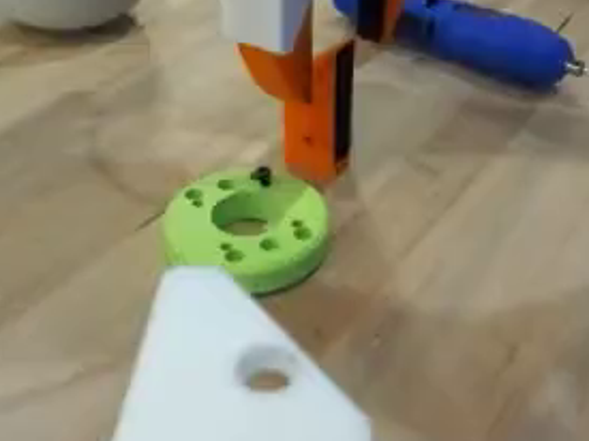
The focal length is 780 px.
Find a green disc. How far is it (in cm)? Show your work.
Location: (245, 225)
Opposite edges: (174, 199), (325, 254)
Size in the image = sqrt((325 - 174)**2 + (254 - 199)**2) = 161 px
True size ~ 8.9 cm
Distance from the camera = focal length * true size / size in the image = 780 * 8.9 / 161 = 43.1 cm
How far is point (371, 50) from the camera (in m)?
0.63
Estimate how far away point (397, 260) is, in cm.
42.6
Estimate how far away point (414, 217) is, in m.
0.46
